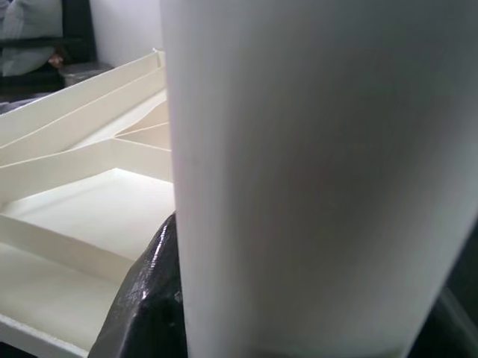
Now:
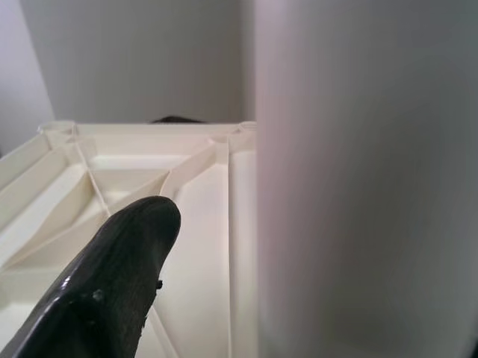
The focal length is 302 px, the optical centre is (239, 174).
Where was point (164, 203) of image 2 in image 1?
on the gripper
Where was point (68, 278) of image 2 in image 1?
on the gripper
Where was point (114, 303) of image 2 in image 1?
on the gripper
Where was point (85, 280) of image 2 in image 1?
on the gripper
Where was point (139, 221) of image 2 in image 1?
on the gripper
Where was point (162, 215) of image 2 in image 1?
on the gripper
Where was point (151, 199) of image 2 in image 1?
on the gripper
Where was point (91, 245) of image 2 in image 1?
on the gripper
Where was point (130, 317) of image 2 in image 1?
on the gripper
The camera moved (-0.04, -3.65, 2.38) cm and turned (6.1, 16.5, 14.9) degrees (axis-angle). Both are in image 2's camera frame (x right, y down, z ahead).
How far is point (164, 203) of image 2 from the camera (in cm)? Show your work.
In image 1: it moves with the camera, so can't triangulate
Depth by eye ≈ 9.3 cm
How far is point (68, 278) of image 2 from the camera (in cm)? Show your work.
In image 1: it moves with the camera, so can't triangulate
Depth by eye ≈ 5.9 cm
